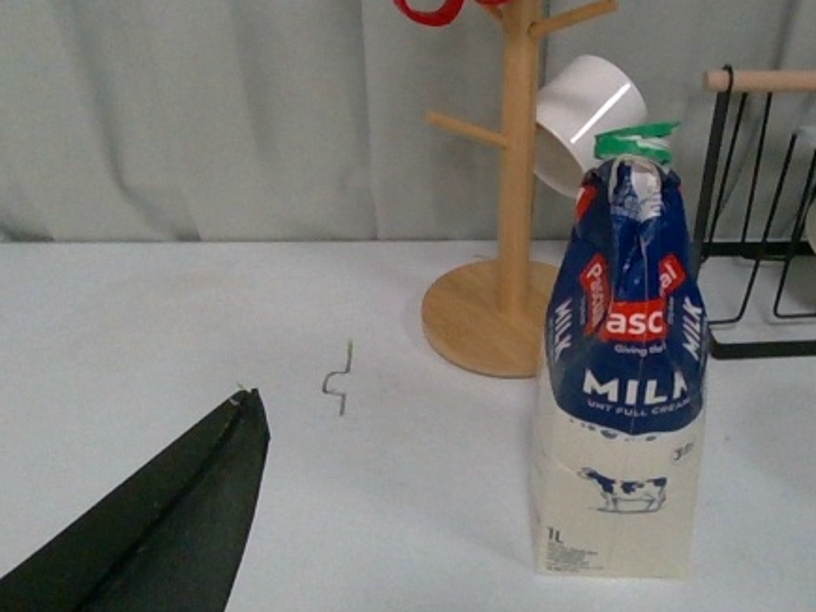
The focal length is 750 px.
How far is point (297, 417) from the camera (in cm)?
45.3
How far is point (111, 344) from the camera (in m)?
0.508
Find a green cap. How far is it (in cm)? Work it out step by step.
Pixel: (648, 139)
Edges: (595, 143), (668, 143)
Apparent size = 668 − 595 = 73 px
True size ≈ 2.8 cm
Depth = focal length × true size / apparent size = 750 × 2.8 / 73 = 28.8 cm
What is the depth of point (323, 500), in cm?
40.0
